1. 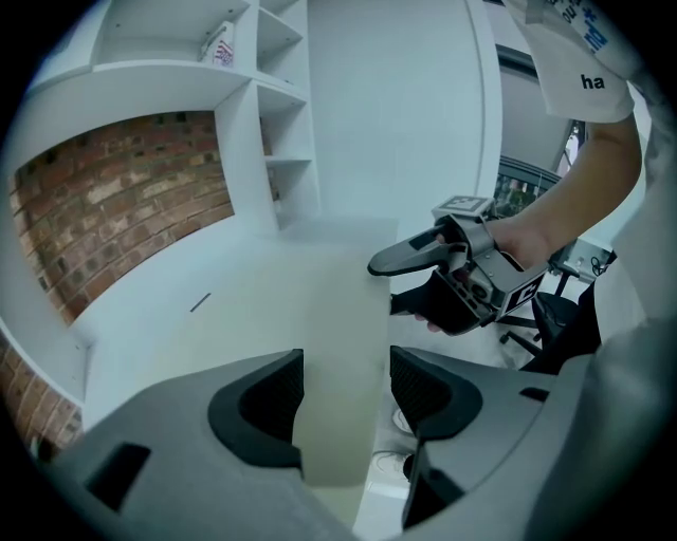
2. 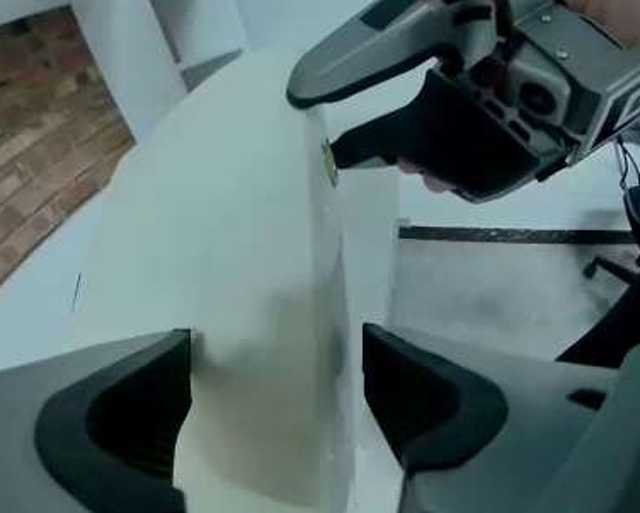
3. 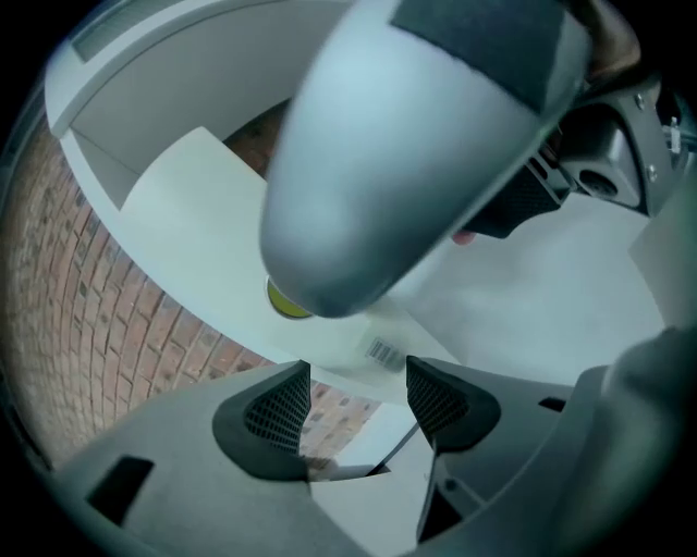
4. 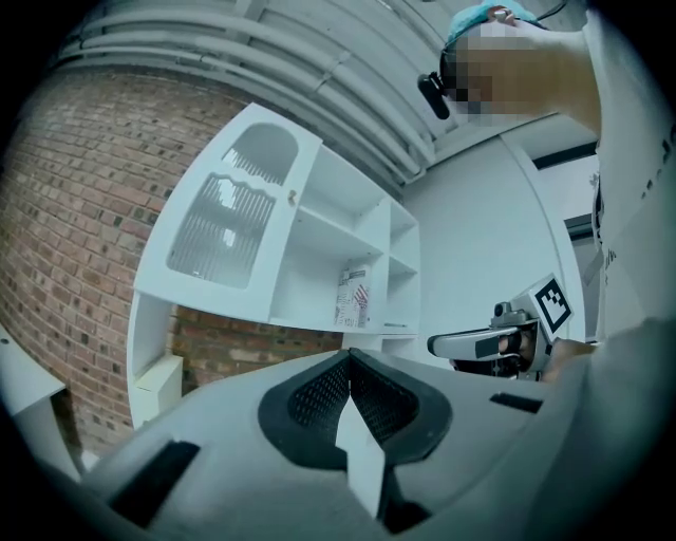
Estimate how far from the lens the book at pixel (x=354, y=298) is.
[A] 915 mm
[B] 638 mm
[B]
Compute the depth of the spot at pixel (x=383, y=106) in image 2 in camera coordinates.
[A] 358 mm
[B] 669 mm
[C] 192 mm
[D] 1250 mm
[B]
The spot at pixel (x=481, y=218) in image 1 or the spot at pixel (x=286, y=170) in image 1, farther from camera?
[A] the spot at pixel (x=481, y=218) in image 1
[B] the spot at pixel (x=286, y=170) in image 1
[B]
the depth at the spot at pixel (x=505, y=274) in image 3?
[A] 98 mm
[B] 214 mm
[B]
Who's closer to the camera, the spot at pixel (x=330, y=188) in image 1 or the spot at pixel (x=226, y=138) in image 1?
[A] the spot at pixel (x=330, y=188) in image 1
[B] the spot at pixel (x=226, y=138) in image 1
[B]
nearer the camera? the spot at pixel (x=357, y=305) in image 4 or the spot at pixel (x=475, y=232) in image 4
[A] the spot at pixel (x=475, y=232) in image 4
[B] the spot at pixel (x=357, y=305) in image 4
[B]
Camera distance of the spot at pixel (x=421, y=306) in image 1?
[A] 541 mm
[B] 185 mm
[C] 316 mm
[B]
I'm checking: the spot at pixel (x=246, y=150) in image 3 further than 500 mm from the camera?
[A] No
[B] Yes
[A]
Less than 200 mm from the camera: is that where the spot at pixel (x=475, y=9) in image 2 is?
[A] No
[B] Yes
[B]
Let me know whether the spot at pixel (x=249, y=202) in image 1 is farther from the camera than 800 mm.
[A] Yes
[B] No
[B]
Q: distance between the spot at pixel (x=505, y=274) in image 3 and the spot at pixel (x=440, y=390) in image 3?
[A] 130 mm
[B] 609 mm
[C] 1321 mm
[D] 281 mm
[D]
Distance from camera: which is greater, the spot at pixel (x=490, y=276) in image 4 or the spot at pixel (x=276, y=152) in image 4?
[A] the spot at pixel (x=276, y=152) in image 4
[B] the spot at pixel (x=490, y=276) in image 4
[B]
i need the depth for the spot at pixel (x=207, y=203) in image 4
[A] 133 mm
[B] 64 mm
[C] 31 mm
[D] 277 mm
[D]
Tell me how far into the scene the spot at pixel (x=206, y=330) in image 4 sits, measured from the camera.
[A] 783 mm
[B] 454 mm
[B]
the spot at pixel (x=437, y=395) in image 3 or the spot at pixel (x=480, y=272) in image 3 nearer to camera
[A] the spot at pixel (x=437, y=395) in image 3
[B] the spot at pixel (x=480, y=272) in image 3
[A]
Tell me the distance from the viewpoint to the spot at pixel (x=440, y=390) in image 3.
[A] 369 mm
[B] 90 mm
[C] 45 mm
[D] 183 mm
[C]
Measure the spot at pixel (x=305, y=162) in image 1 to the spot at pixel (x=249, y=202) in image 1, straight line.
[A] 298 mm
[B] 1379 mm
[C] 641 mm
[A]
